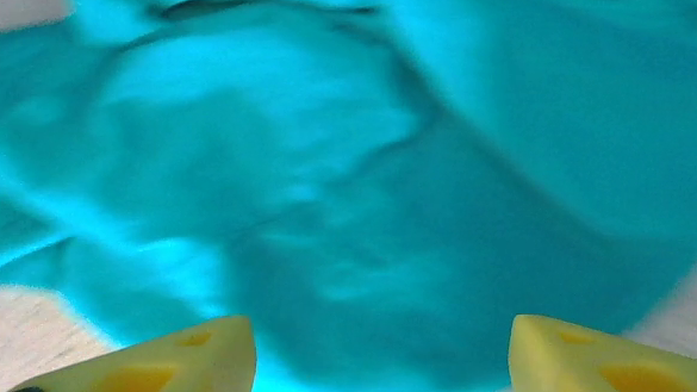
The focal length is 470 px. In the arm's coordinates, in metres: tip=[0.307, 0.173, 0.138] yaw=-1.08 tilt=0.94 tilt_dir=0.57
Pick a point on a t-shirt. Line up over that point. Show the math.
T-shirt: at (386, 136)
Going straight down, the gripper lands at: (411, 370)
Offset right in the image ≈ -0.007 m
Offset up in the image ≈ 0.101 m
Image right, in the arm's axes = (cos(yaw), sin(yaw)) = (cos(-1.08), sin(-1.08)) = (0.471, -0.882)
Image up, in the arm's axes = (-sin(yaw), cos(yaw)) = (0.882, 0.471)
Move = offset right × image right + offset up × image up = -0.007 × (0.471, -0.882) + 0.101 × (0.882, 0.471) = (0.086, 0.054) m
Goal = tip + move = (0.307, 0.173) + (0.086, 0.054) = (0.393, 0.227) m
Distance to move = √(0.086² + 0.054²) = 0.102 m
Already lined up (within 0.02 m)? 0.102 ≥ 0.02, so no
